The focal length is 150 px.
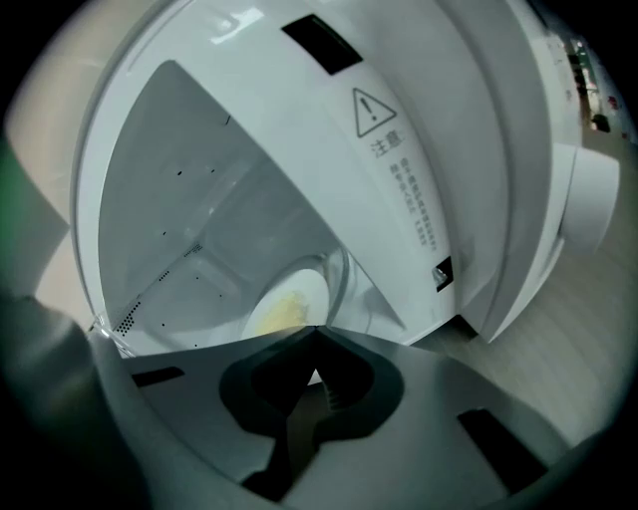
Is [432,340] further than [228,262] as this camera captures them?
No

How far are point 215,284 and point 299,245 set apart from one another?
225 mm

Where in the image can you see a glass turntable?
(344,269)

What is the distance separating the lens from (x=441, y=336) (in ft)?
0.358

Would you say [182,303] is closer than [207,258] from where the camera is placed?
Yes

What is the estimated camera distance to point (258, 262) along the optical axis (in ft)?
1.174

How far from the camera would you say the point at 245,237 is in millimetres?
323

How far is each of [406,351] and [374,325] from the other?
2.40 inches

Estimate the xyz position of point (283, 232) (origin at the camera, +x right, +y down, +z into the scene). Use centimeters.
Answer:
(-7.3, -4.7, 32.2)

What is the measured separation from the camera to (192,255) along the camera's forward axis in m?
0.297

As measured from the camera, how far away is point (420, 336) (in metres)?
0.100

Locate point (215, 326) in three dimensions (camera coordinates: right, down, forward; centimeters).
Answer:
(-21.0, 14.9, 26.1)

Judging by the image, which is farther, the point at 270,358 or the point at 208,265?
the point at 208,265

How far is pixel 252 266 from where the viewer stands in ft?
1.192

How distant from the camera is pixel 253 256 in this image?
0.349 metres

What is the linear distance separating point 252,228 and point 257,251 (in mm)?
57

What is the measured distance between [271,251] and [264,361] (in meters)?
0.299

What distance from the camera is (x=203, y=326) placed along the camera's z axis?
0.238 meters
